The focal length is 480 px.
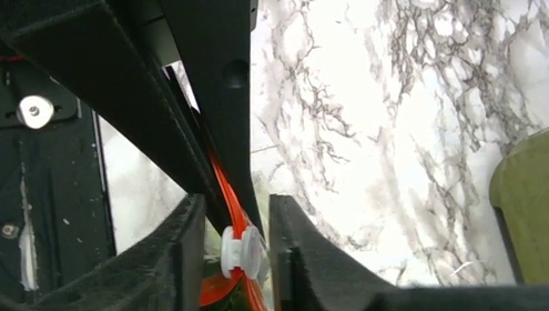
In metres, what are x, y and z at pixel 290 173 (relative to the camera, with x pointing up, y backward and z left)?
(-0.016, -0.439, -0.014)

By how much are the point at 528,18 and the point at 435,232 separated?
0.894 ft

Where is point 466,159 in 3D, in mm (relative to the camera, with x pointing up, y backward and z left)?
(-4, -478, -189)

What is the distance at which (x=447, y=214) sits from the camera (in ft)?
1.511

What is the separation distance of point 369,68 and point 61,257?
1.082 feet

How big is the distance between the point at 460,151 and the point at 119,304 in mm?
460

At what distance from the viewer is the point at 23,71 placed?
404mm

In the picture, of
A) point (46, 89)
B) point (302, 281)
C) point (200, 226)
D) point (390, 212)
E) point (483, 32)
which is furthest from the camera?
point (483, 32)

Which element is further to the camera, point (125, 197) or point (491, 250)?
point (491, 250)

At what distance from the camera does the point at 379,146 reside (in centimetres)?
46.3

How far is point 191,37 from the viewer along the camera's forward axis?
111 millimetres

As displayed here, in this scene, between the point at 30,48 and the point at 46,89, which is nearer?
the point at 30,48

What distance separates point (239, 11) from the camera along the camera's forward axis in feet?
0.358

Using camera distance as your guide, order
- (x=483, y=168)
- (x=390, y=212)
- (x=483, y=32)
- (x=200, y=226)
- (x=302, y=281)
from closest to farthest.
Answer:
(x=302, y=281)
(x=200, y=226)
(x=390, y=212)
(x=483, y=168)
(x=483, y=32)

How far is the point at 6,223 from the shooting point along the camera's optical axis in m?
0.377

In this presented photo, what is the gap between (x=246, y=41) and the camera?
0.119 m

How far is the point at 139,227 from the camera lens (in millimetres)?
403

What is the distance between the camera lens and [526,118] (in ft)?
1.653

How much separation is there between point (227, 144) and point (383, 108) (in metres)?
0.354

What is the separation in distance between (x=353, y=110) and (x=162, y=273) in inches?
15.63

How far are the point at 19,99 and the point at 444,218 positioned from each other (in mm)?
396

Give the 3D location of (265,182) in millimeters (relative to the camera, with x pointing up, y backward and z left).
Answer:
(-24, -432, 8)

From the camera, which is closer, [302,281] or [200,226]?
[302,281]
